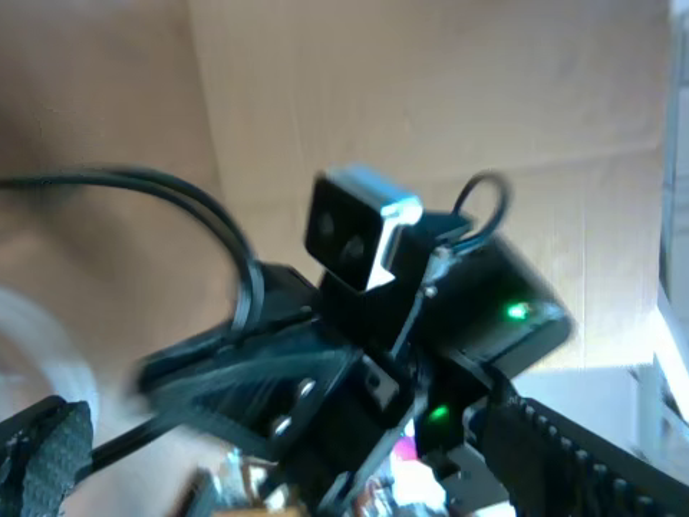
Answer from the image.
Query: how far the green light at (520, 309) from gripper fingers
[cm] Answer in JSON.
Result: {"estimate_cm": 17.8}
